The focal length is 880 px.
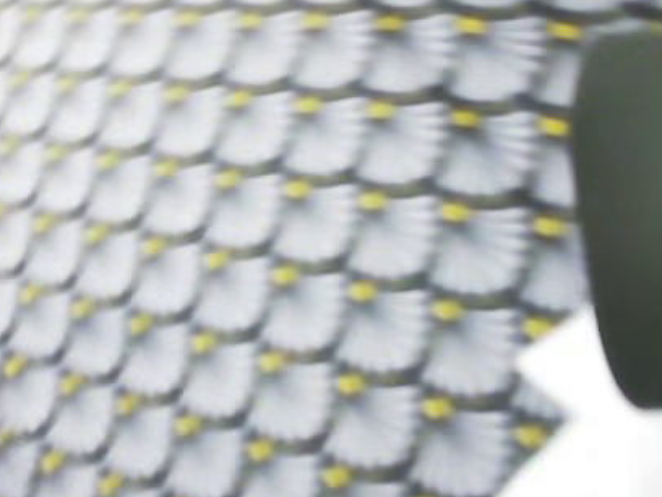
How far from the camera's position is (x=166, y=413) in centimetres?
30.1

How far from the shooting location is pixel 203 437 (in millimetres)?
293

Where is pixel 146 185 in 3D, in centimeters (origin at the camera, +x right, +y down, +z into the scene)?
(-6.7, -2.3, 31.3)

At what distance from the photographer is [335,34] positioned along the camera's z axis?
0.285m

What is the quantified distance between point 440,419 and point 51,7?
0.733 feet

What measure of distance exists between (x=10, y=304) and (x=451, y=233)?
178 mm

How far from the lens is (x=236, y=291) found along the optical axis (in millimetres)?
293

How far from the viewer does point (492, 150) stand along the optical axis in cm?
25.7

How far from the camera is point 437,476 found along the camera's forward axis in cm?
25.8

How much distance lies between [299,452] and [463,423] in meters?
0.053

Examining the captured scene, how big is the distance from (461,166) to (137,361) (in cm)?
13.1

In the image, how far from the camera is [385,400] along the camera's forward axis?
267mm

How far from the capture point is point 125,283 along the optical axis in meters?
0.313

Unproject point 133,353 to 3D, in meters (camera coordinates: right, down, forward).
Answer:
(-0.069, 0.036, 0.309)

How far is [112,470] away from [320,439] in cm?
8.2

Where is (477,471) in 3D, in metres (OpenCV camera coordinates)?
(0.039, 0.060, 0.253)

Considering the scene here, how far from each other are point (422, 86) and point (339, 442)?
0.359ft

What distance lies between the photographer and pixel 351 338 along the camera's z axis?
27.3 cm
